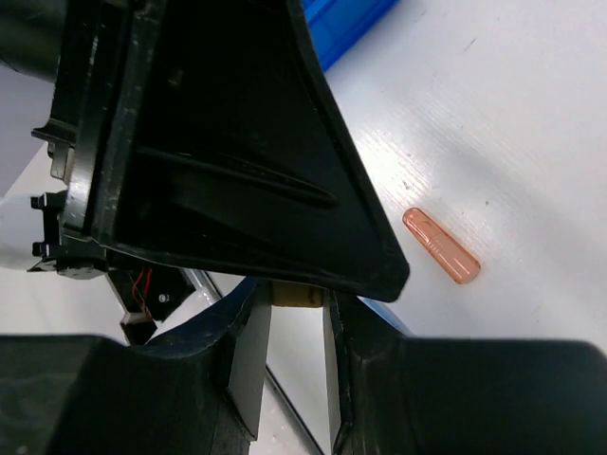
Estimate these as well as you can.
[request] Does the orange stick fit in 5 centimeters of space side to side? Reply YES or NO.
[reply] YES
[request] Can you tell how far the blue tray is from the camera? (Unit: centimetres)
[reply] Roughly 38.5 centimeters
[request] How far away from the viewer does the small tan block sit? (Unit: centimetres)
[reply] Roughly 13.5 centimeters
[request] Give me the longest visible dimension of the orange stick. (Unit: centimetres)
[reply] Roughly 8.7 centimeters
